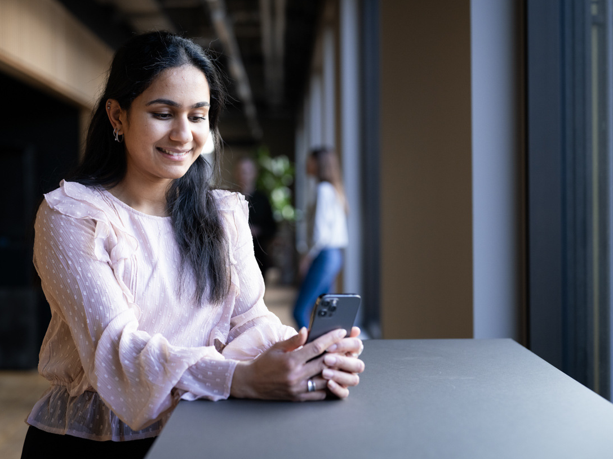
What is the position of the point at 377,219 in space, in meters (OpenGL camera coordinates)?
(0.56, 0.08, -4.88)

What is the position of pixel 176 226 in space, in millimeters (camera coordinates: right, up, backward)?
(-318, 6, -1501)

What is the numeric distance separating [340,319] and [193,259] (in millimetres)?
452

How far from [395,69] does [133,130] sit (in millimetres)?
1693

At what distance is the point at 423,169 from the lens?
2.43 meters

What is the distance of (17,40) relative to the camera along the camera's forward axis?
3.98 m

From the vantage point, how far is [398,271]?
9.43ft

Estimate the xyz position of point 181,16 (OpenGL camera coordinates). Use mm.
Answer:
(-1426, 2432, -6957)

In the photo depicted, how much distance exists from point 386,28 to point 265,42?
5598mm

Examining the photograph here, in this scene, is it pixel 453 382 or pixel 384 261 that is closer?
pixel 453 382

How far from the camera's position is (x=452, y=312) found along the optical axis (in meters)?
2.10

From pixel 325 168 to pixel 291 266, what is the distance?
266 inches

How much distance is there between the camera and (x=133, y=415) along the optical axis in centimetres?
116

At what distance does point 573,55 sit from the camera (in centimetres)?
177

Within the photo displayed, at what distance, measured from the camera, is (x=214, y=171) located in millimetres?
1741

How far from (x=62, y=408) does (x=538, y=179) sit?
1.42 m

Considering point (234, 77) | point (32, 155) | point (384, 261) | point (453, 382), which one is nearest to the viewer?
point (453, 382)

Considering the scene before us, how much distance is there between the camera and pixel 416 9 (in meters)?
2.47

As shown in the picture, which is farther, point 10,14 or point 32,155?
point 32,155

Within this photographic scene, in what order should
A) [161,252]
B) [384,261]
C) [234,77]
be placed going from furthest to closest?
[234,77] → [384,261] → [161,252]

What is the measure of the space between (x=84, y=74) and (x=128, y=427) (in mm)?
4637

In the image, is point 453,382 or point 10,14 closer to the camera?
point 453,382

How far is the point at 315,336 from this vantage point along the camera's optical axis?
1.18 meters
